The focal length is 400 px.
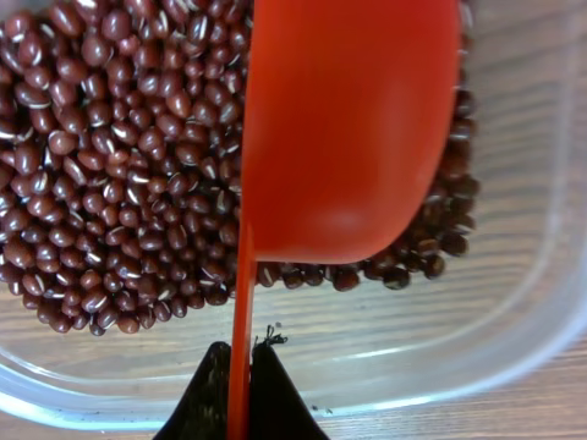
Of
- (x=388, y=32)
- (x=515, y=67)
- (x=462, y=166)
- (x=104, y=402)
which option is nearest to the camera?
(x=388, y=32)

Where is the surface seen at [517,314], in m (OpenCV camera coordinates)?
(0.096, 0.041, 0.181)

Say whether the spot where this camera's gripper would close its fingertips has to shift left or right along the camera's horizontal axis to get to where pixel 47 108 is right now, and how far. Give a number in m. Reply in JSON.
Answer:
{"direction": "left", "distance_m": 0.059}

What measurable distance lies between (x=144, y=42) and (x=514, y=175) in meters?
0.127

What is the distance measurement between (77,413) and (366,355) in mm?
182

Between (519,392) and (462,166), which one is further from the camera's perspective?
(519,392)

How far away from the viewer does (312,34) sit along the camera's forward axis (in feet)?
0.268

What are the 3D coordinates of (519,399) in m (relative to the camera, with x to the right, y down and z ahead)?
(0.113, 0.091, 0.213)

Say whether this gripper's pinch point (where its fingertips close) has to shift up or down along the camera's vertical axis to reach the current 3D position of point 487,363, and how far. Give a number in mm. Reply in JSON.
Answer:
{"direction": "down", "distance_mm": 34}

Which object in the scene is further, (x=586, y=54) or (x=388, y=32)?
(x=586, y=54)

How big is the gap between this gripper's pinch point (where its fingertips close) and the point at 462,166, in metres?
0.072

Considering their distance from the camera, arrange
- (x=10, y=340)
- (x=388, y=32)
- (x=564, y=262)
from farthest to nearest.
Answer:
1. (x=10, y=340)
2. (x=564, y=262)
3. (x=388, y=32)

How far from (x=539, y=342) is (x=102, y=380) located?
0.737 ft

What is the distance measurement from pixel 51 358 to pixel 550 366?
255 mm

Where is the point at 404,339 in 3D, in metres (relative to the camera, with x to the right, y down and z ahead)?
(0.051, 0.056, 0.191)

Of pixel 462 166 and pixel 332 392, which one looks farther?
pixel 332 392

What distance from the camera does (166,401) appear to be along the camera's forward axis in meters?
0.225

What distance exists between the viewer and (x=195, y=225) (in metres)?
0.118

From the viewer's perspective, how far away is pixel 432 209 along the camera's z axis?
107 millimetres

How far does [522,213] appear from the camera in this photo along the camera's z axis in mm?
153

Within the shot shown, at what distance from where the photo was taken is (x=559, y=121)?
0.442ft

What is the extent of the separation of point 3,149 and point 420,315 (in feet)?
0.564

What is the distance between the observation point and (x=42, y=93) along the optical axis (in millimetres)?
102

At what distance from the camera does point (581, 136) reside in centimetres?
13.7

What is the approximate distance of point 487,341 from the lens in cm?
19.1

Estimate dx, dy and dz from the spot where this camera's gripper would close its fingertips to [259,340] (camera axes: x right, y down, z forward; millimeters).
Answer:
(-6, 25, 99)
